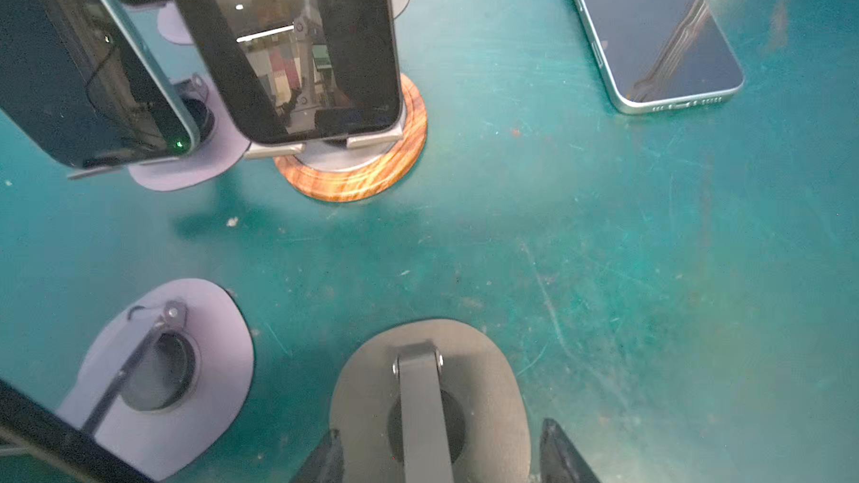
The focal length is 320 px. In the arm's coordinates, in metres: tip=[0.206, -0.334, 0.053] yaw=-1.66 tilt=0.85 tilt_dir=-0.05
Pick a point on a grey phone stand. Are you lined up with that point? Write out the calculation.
Grey phone stand: pixel (483, 387)
Spot straight below the gripper: (435, 431)
Gap right in the image ≈ 0.021 m
Gap up in the image ≈ 0.016 m
Image right, in the arm's axes = (cos(yaw), sin(yaw)) = (cos(-1.66), sin(-1.66)) = (-0.089, -0.996)
Image up, in the arm's axes = (-sin(yaw), cos(yaw)) = (0.996, -0.089)
Move = gap right × image right + gap up × image up = 0.021 × (-0.089, -0.996) + 0.016 × (0.996, -0.089) = (0.014, -0.022) m
Target = tip + move = (0.206, -0.334) + (0.014, -0.022) = (0.220, -0.356) m
Length of the move = √(0.014² + (-0.022)²) = 0.026 m
Lined up (within 0.02 m)? 0.026 ≥ 0.02, so no
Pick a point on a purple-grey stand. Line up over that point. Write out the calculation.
Purple-grey stand: pixel (155, 376)
Spot straight below the gripper: (435, 431)
Gap right in the image ≈ -0.128 m
Gap up in the image ≈ 0.022 m
Image right, in the arm's axes = (cos(yaw), sin(yaw)) = (cos(-1.66), sin(-1.66)) = (-0.089, -0.996)
Image up, in the arm's axes = (-sin(yaw), cos(yaw)) = (0.996, -0.089)
Move = gap right × image right + gap up × image up = -0.128 × (-0.089, -0.996) + 0.022 × (0.996, -0.089) = (0.033, 0.126) m
Target = tip + move = (0.206, -0.334) + (0.033, 0.126) = (0.239, -0.208) m
Length of the move = √(0.033² + 0.126²) = 0.130 m
Lined up before moving (within 0.02 m)? 0.130 ≥ 0.02, so no
